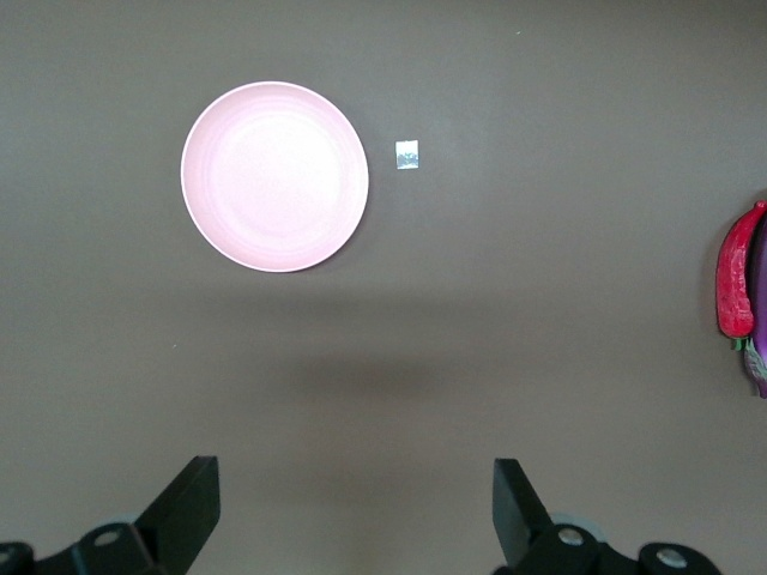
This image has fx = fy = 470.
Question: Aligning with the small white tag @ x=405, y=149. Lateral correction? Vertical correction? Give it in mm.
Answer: 30 mm right, then 190 mm up

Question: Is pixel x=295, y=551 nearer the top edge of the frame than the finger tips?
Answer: no

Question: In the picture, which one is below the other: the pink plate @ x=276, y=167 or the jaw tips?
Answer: the jaw tips

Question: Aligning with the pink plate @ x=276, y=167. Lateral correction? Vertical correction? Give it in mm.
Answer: 112 mm left, then 169 mm up

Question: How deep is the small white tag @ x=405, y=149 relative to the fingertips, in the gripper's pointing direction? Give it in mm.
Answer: roughly 368 mm

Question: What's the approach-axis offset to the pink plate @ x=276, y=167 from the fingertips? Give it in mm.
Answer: roughly 359 mm

